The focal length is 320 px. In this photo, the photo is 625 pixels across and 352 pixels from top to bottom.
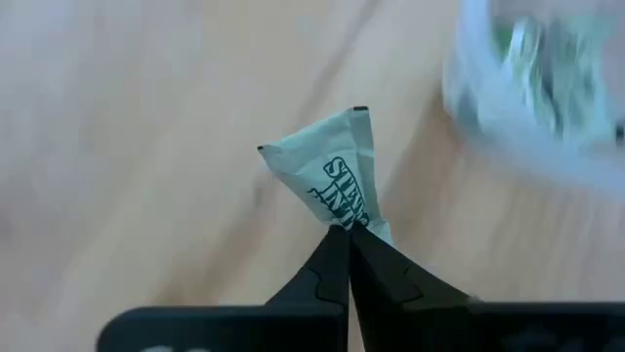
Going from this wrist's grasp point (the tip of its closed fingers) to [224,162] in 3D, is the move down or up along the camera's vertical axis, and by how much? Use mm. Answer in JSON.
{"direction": "up", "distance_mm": 26}

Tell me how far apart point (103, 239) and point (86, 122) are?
5.0cm

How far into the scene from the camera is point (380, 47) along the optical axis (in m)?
0.148

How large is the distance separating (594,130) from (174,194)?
0.630ft

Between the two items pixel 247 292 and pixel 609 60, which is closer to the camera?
pixel 247 292

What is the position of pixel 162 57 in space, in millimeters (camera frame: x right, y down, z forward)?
(-68, -54, 139)

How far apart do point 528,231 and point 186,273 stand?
148mm

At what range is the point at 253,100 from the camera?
139 mm

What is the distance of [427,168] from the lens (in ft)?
0.459

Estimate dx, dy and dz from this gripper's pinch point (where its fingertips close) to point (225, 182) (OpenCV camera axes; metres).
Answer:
(-0.048, -0.018, 0.023)

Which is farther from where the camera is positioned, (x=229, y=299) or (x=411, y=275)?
(x=229, y=299)

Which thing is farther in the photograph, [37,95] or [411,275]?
[37,95]

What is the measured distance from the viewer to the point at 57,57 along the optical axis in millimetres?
136

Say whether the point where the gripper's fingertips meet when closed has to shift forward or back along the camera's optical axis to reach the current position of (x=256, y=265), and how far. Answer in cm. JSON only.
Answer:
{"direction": "forward", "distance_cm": 1.9}

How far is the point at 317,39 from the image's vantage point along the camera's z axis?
5.75 inches

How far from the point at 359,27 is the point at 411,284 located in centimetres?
12.5

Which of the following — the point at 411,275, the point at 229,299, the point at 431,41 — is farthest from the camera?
the point at 431,41

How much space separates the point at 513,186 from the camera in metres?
0.141

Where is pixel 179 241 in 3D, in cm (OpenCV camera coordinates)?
(-5.5, 2.5, 12.8)

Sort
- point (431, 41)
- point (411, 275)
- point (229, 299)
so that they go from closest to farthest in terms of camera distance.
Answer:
point (411, 275) < point (229, 299) < point (431, 41)

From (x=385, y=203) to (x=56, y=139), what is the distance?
14.1cm

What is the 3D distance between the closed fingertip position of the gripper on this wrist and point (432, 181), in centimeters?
5.4

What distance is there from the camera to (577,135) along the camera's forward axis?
0.145 metres

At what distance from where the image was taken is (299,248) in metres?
0.131

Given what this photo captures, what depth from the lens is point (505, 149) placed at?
14.4 centimetres

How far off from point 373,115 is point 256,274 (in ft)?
0.278

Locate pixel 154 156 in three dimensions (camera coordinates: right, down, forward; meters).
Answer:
(-0.067, -0.009, 0.132)
